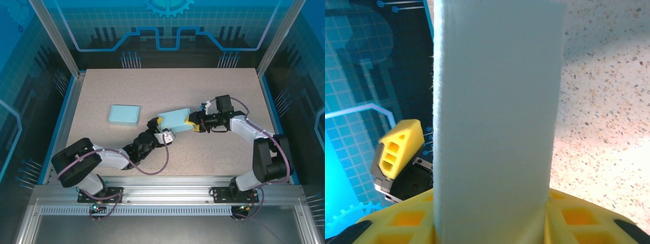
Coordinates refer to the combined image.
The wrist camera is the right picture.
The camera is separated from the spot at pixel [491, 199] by 6.4 cm.
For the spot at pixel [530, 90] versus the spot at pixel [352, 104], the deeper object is the spot at pixel [352, 104].
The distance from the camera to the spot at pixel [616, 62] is 15.5 cm.
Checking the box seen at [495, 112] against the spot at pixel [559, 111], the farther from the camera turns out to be the spot at pixel [559, 111].
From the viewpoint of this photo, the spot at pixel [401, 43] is 68.1 cm away.
